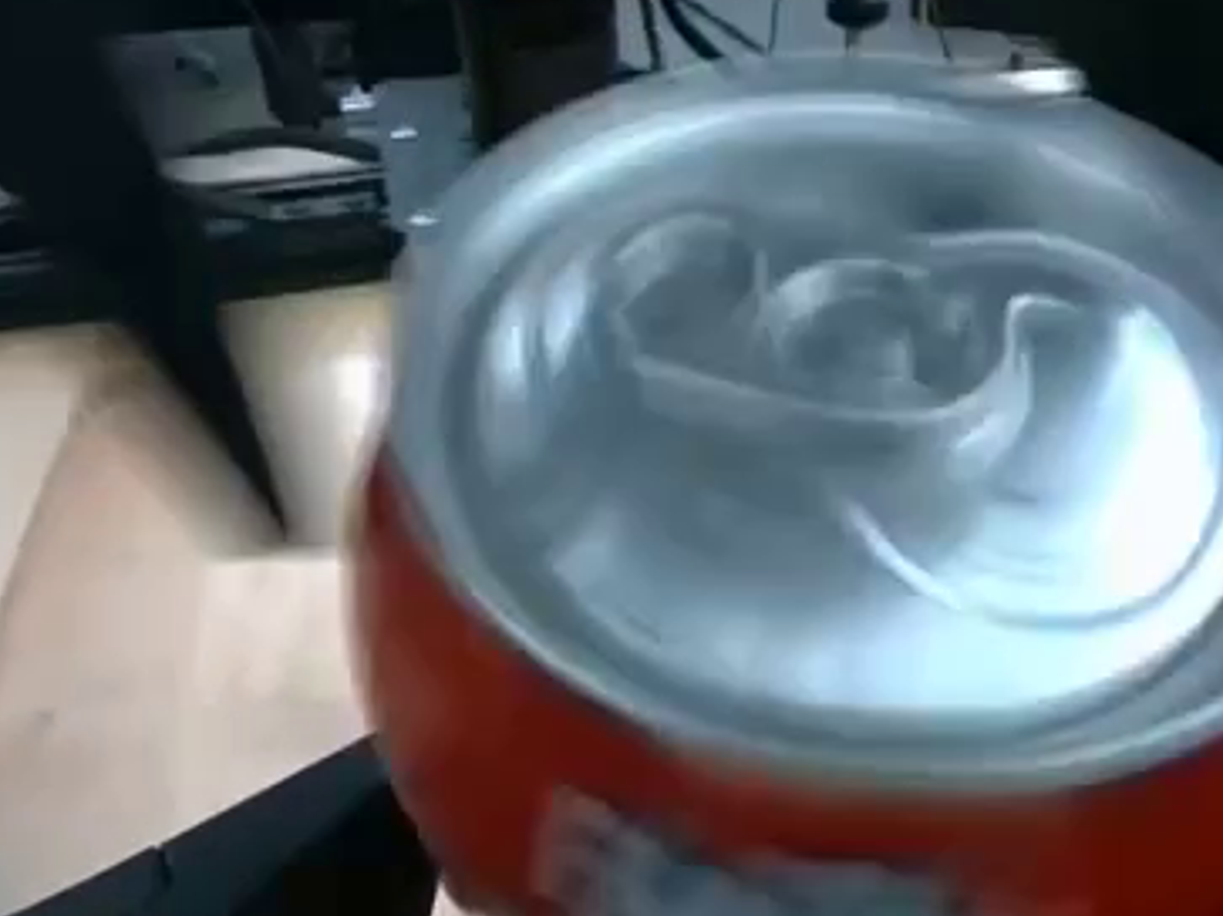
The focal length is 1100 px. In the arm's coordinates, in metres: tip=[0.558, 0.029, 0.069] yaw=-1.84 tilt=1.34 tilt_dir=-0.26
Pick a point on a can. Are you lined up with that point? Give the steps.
Can: at (867, 537)
Spot straight below the gripper: (813, 749)
Offset right in the picture ≈ 0.000 m
Offset up in the picture ≈ -0.029 m, after correcting for the viewing angle (in raw pixels, the point is above the landing spot)
Picture right, in the arm's axes = (cos(yaw), sin(yaw)) = (cos(-1.84), sin(-1.84)) = (-0.266, -0.964)
Picture up, in the arm's axes = (-sin(yaw), cos(yaw)) = (0.964, -0.266)
Move = offset right × picture right + offset up × picture up = 0.000 × (-0.266, -0.964) + (-0.029) × (0.964, -0.266) = (-0.028, 0.008) m
New position = tip + move = (0.558, 0.029) + (-0.028, 0.008) = (0.530, 0.037) m
Distance to move = √((-0.028)² + 0.008²) = 0.029 m
Lined up (within 0.02 m)? 0.029 ≥ 0.02, so no
